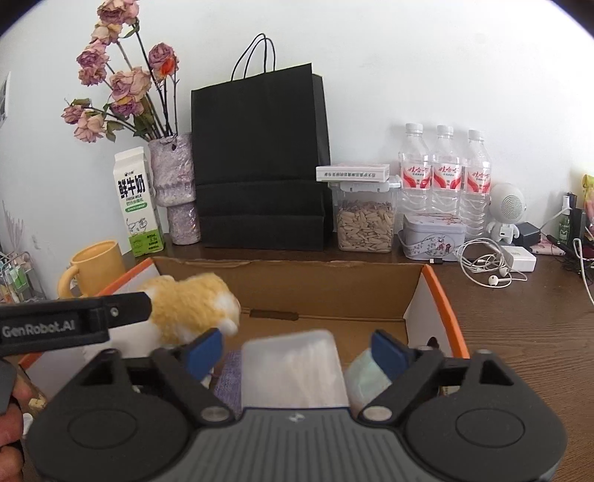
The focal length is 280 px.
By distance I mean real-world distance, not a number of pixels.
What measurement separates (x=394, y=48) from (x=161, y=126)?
0.50 metres

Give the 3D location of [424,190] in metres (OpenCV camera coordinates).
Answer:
(0.234, -0.142, 0.460)

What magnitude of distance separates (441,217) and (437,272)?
0.361 ft

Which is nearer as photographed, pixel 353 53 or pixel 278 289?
pixel 278 289

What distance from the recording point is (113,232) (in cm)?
77.5

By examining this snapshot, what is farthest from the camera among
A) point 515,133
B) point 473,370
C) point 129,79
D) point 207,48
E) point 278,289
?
point 207,48

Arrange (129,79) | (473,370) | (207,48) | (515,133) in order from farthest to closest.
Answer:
(207,48)
(515,133)
(129,79)
(473,370)

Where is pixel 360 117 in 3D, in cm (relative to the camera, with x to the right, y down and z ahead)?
(12.2, -29.3, 47.2)

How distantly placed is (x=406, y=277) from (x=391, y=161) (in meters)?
0.33

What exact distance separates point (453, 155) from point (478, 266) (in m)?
0.22

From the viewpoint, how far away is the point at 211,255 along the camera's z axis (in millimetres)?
513

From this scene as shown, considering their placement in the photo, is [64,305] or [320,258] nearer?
[64,305]

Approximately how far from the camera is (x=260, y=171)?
461mm

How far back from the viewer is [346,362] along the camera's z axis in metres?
0.24

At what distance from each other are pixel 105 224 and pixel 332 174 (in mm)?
816

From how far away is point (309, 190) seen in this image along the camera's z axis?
1.469ft

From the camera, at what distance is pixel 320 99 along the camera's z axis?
1.317 feet

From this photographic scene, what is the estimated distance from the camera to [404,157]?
1.497 ft

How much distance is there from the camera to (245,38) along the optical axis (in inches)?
17.20

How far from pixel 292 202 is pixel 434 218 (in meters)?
0.25

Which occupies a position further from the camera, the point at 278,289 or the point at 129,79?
the point at 129,79

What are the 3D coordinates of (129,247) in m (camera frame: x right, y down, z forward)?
(-0.550, -0.066, 0.779)

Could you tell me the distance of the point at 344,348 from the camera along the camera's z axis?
25.9 centimetres
